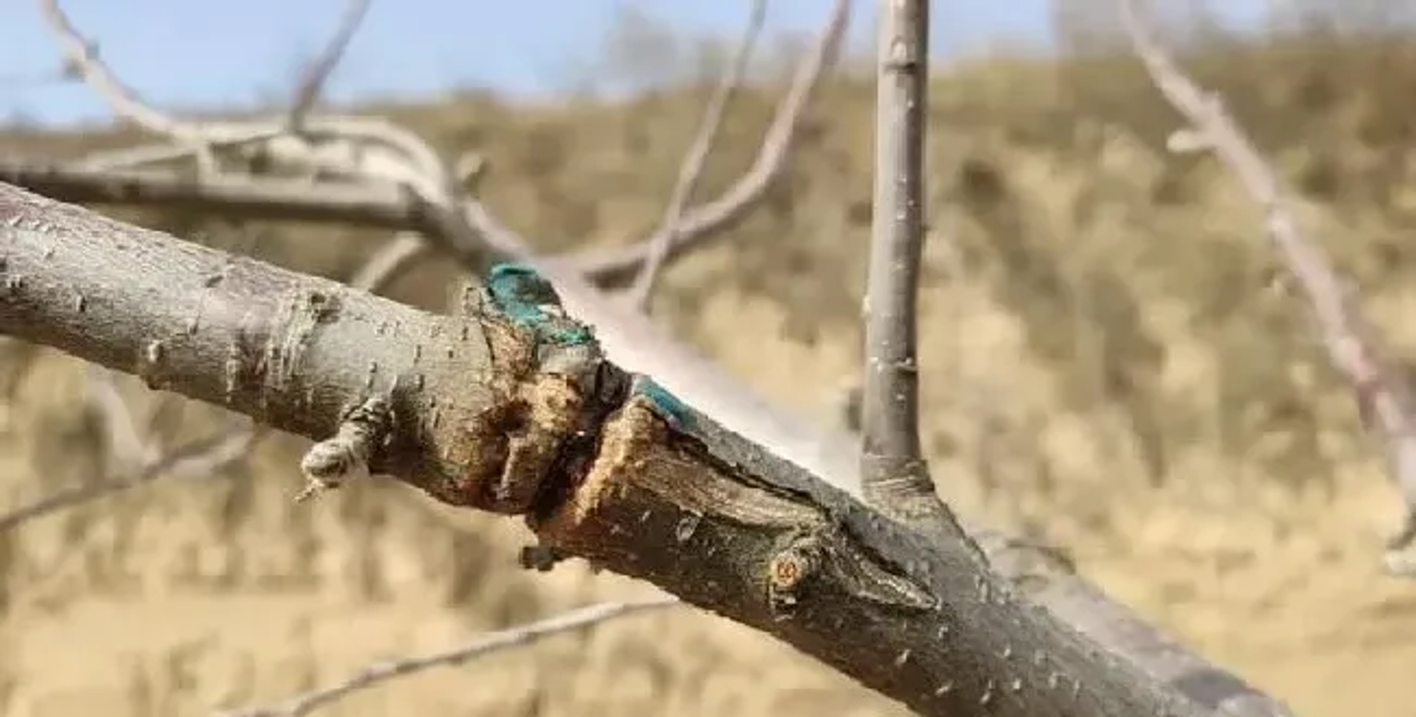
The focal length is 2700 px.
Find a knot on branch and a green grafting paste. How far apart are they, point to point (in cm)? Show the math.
Knot on branch: at (347, 447), depth ≈ 34.1 cm
Green grafting paste: at (534, 304), depth ≈ 35.6 cm
Gap in the image plane ≈ 2.9 cm
Depth gap = 35.6 - 34.1 = 1.5 cm
Total distance = √(gap in the image plane² + depth gap²) = √(2.9² + 1.5²) = 3.3 cm
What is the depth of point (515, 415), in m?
0.35
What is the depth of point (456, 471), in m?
0.35
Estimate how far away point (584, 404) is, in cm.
35.4
